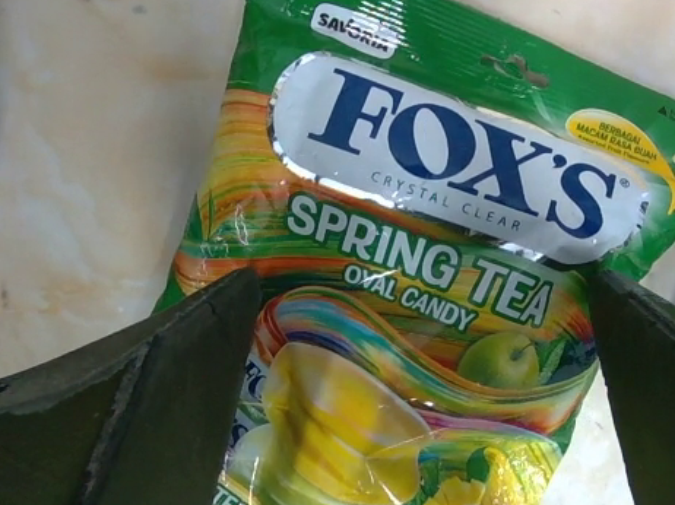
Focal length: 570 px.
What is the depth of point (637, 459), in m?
0.12
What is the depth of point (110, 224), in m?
0.16
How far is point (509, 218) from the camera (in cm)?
13.9
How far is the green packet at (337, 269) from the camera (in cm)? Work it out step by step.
Physical size ≈ 11.2 cm
Opposite edges: (193, 206), (590, 382)
Apparent size = √((590 − 193)² + (382 − 206)²) = 434 px
Depth = focal length × physical size / apparent size = 570 × 11.2 / 434 = 14.7 cm
